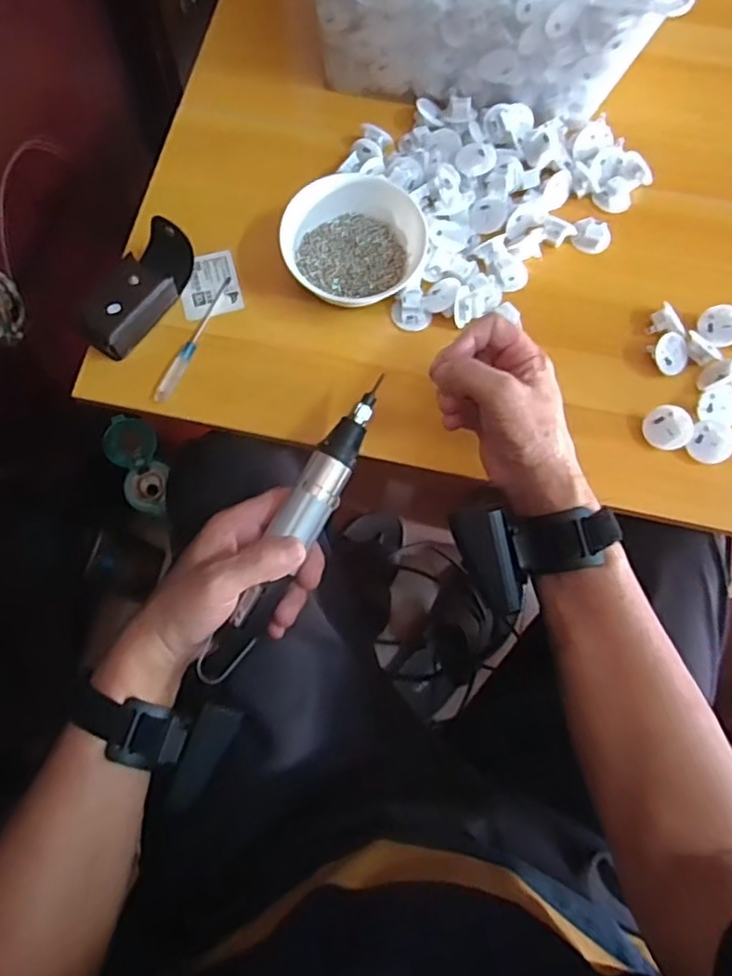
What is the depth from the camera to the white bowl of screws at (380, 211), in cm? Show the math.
Opposite edges: (278, 240), (428, 240)
Physical size parallel to the image plane ~ 12.5 cm
Size in pixels = 428 - 278 = 150 px
Focal length ~ 650 px
Depth = focal length * physical size / size in pixels = 650 * 12.5 / 150 = 54.2 cm
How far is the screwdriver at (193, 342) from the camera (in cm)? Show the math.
Opposite edges: (229, 280), (157, 403)
Physical size parallel to the image plane ~ 11.6 cm
Size in pixels = sqrt((229 - 157)**2 + (403 - 280)**2) = 143 px
Depth = focal length * physical size / size in pixels = 650 * 11.6 / 143 = 52.7 cm
